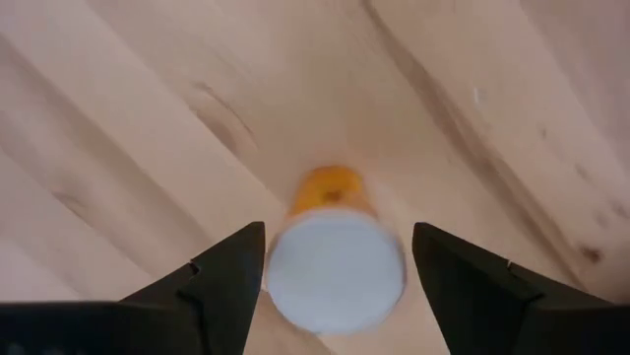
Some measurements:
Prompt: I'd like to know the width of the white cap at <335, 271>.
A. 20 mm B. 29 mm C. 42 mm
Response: C. 42 mm

